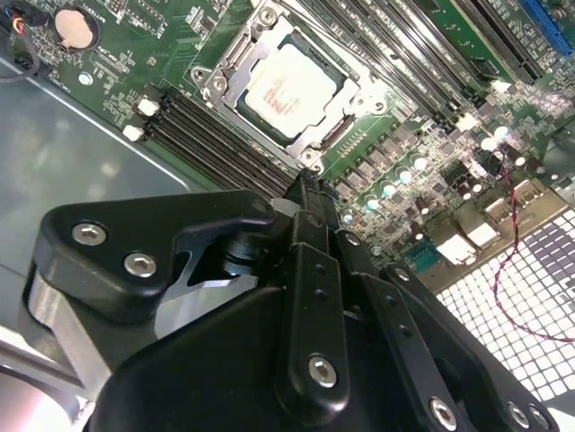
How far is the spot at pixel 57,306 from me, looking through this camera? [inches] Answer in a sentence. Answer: From where the picture was taken, the spot at pixel 57,306 is about 2.7 in away.
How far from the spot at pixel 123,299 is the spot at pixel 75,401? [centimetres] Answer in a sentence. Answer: In the real scene, the spot at pixel 75,401 and the spot at pixel 123,299 are separated by 29.4 cm, point to point.
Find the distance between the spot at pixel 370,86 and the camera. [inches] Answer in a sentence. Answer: The spot at pixel 370,86 is at a depth of 8.2 in.
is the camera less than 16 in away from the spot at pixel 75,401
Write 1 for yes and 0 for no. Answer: 1
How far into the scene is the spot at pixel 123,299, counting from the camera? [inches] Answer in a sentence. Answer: From the lens, the spot at pixel 123,299 is about 2.6 in away.
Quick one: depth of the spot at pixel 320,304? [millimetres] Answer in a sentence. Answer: The range from the camera to the spot at pixel 320,304 is 79 mm.
